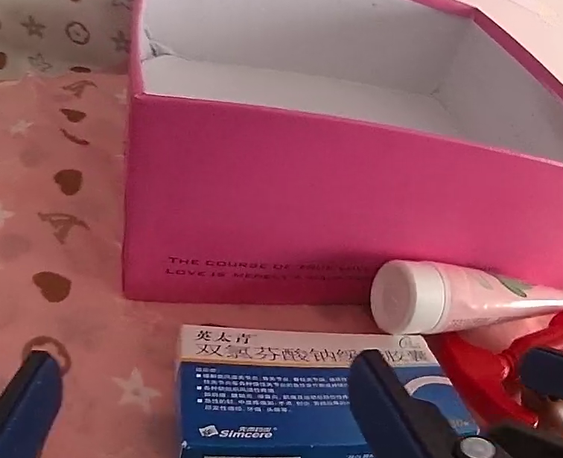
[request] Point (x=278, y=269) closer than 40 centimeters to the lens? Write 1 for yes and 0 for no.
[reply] 1
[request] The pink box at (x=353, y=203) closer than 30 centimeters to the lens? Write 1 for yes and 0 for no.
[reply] 1
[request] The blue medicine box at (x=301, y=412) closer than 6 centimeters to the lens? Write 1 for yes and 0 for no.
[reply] 0
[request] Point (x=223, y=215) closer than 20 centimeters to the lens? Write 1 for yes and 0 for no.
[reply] 1
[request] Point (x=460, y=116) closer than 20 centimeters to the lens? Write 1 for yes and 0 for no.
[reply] 0
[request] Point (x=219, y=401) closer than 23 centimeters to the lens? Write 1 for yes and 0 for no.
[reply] 1
